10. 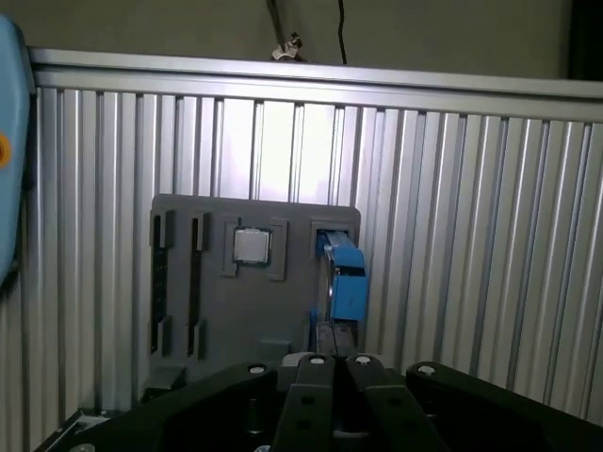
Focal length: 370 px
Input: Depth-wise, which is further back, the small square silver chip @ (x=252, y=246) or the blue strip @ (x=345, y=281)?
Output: the small square silver chip
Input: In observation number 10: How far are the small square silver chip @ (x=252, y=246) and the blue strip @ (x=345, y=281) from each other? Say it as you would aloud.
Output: sixteen centimetres
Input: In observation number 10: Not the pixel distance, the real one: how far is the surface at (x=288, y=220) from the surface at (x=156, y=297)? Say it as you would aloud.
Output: fifteen centimetres
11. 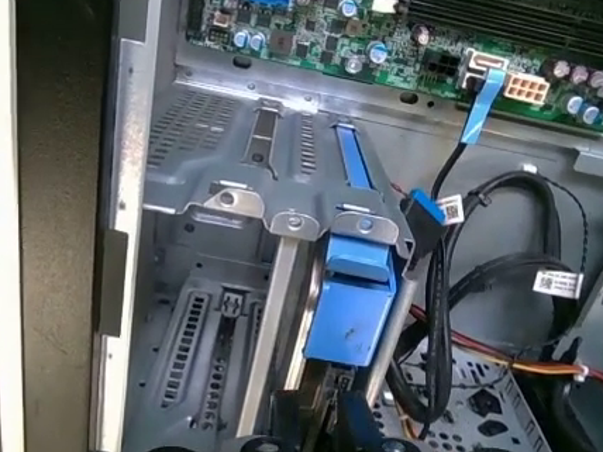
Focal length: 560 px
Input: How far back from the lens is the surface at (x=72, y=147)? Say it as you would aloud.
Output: twelve centimetres
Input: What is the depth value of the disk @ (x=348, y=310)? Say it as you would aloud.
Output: sixteen centimetres
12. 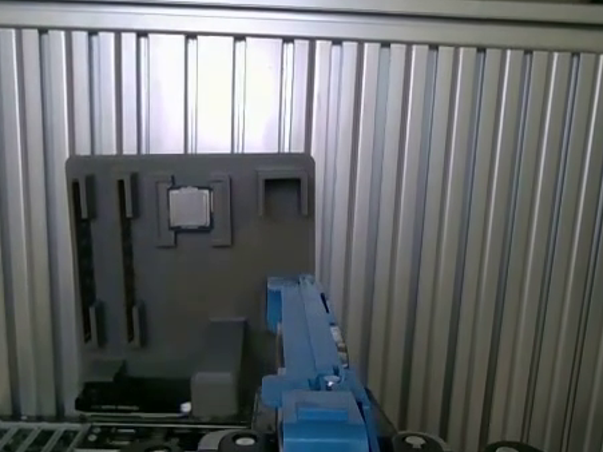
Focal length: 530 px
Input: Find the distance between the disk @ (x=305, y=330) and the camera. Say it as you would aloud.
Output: nineteen centimetres
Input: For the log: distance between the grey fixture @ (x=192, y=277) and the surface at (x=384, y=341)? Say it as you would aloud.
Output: eighteen centimetres
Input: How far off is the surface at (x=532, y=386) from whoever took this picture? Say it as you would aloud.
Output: forty-nine centimetres
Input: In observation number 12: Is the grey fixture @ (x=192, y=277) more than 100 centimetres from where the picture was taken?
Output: no
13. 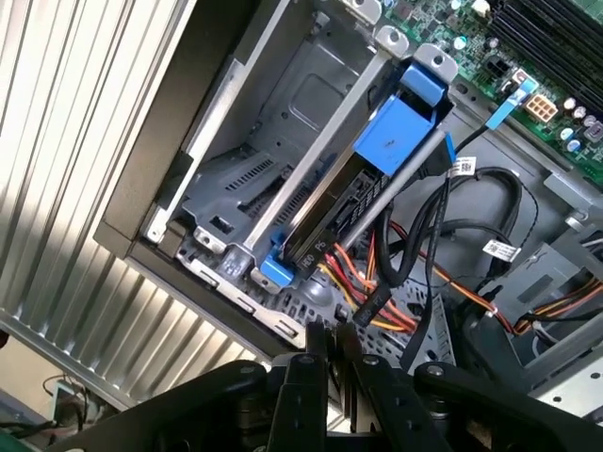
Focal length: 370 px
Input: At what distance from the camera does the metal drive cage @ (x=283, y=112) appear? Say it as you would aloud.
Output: thirty-one centimetres
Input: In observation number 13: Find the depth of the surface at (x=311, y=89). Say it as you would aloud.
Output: thirty centimetres
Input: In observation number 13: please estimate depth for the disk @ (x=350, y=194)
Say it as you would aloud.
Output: seventeen centimetres
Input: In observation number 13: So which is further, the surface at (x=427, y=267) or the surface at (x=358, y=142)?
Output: the surface at (x=427, y=267)
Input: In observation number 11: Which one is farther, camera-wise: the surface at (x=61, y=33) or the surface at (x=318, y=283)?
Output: the surface at (x=318, y=283)
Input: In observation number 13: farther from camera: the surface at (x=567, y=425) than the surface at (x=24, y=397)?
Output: no
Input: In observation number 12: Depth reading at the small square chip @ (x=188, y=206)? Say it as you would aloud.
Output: forty-three centimetres
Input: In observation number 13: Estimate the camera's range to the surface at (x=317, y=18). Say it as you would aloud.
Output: twenty-eight centimetres
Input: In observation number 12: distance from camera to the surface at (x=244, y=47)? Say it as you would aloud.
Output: forty-three centimetres
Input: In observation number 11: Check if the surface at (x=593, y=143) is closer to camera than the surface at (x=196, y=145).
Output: no
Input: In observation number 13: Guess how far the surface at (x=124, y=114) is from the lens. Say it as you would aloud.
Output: thirty-four centimetres
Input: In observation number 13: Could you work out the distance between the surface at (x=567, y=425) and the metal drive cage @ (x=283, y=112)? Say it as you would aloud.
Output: twenty-eight centimetres
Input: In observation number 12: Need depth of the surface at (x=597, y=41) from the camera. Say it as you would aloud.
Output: forty-five centimetres
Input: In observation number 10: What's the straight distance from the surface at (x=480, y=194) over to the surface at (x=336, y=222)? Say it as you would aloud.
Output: fourteen centimetres
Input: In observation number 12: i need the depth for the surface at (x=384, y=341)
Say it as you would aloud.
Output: forty-eight centimetres
